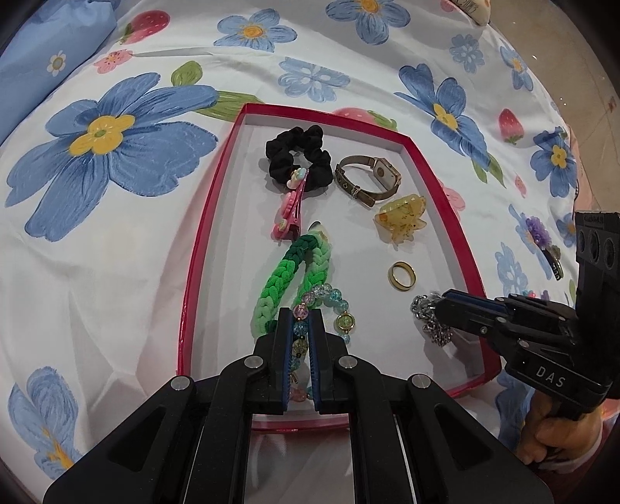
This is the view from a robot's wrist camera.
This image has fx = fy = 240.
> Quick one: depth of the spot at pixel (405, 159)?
0.26 m
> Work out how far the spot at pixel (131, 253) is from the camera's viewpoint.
0.13 m
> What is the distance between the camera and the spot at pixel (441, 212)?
0.20 m
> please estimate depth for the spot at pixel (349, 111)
0.29 m
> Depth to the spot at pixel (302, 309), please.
0.13 m
